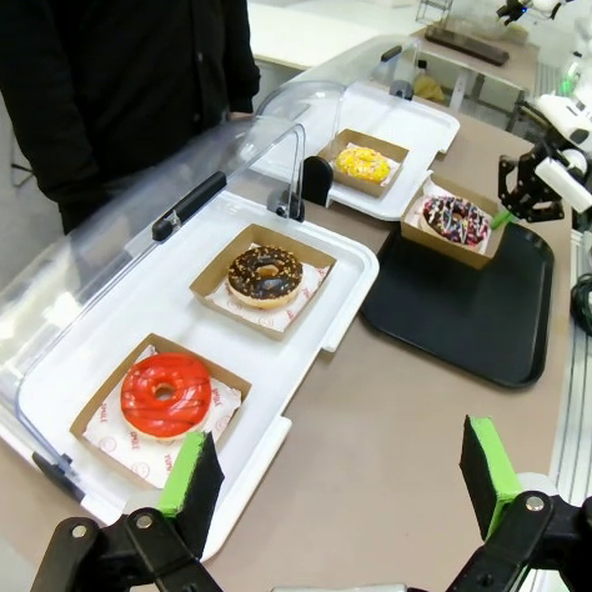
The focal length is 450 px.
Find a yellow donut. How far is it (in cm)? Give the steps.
Location: (360, 161)
Endpoints: (339, 155), (389, 171)
Size in the image = sqrt((389 - 339)^2 + (171 - 155)^2) = 52 px
Actual size: about 8.8 cm
Distance = focal length * actual size / size in the image = 450 * 8.8 / 52 = 76.2 cm
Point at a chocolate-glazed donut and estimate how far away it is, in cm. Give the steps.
Location: (266, 274)
Endpoints: (227, 277), (301, 277)
Size in the image = 301 - 227 = 74 px
Actual size: about 8.9 cm
Distance = focal length * actual size / size in the image = 450 * 8.9 / 74 = 54.1 cm
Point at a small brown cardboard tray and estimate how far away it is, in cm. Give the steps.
Location: (210, 279)
Endpoints: (218, 255), (312, 302)
Size in the image = sqrt((312 - 218)^2 + (302 - 255)^2) = 105 px
Actual size: about 13.2 cm
Distance = focal length * actual size / size in the image = 450 * 13.2 / 105 = 56.6 cm
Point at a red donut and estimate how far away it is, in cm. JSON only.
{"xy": [166, 391], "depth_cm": 41.9}
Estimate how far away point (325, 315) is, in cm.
53.7
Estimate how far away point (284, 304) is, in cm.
52.7
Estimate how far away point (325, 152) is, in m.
0.75
